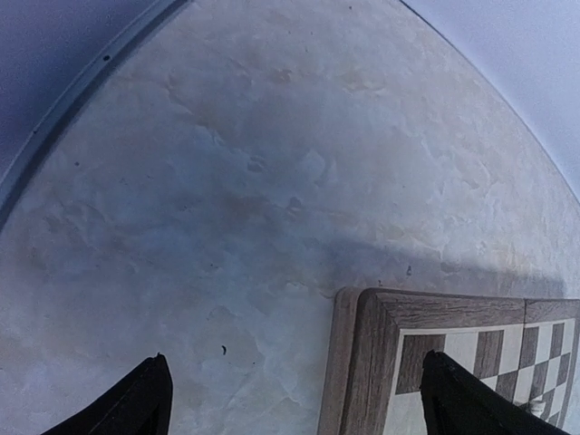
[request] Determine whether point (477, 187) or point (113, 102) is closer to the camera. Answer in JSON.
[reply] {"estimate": "point (113, 102)"}
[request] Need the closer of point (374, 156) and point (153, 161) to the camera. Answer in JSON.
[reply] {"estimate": "point (153, 161)"}
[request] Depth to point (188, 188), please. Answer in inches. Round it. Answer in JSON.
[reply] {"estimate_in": 6}
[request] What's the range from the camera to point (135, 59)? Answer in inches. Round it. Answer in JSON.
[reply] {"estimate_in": 6}
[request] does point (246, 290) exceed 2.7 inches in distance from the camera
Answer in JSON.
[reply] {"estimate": true}
